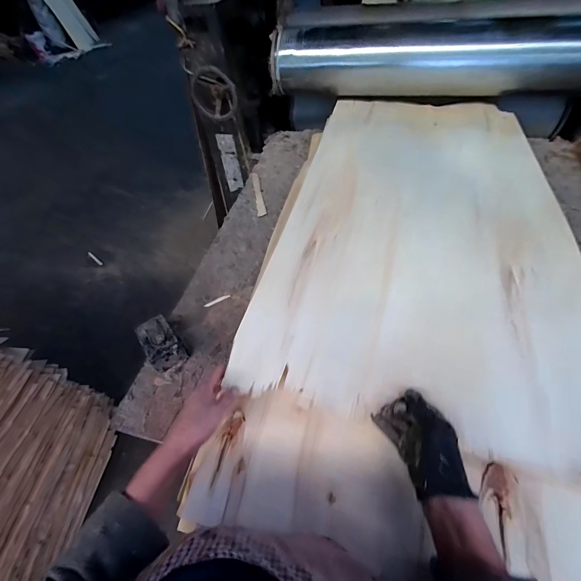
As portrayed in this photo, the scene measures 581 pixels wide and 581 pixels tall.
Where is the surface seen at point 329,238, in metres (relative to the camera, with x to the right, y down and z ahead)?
(0.088, -0.116, 0.672)

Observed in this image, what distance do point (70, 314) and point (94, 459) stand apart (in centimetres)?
92.6

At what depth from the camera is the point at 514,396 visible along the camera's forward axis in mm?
462

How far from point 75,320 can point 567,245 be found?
2147 millimetres

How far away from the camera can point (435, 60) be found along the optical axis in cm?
99.8

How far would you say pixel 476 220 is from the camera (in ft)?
2.235

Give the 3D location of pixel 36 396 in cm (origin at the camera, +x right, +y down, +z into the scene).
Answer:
(-78.3, 32.7, 92.4)

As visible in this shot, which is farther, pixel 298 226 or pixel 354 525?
pixel 298 226

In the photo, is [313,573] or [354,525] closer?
[313,573]

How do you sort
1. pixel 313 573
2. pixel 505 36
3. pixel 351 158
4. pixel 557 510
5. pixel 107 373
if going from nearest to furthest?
1. pixel 313 573
2. pixel 557 510
3. pixel 351 158
4. pixel 505 36
5. pixel 107 373

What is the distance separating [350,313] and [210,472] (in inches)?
13.32

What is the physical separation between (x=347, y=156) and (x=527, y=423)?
0.745m

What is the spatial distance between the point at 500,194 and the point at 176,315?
33.07 inches

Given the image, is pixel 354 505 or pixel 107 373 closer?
pixel 354 505

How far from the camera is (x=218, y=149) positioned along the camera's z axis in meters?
1.213

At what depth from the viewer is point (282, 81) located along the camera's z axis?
3.598 feet

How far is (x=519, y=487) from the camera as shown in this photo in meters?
0.408

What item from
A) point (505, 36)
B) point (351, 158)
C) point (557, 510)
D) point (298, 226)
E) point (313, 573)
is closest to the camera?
point (313, 573)

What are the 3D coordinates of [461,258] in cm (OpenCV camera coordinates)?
(35.2, -6.7, 61.7)

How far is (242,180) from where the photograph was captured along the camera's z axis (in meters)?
1.276

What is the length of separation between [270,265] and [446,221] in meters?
0.414

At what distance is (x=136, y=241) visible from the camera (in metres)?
1.926

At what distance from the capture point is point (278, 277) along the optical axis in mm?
617
